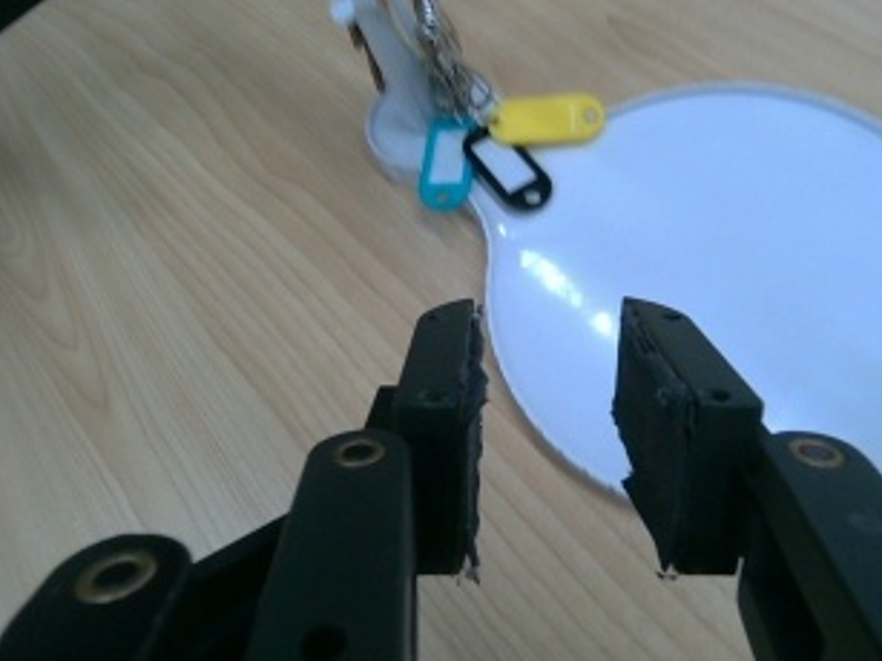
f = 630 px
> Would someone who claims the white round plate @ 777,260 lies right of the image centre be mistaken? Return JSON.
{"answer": "no"}
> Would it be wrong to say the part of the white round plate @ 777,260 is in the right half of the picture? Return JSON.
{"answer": "no"}
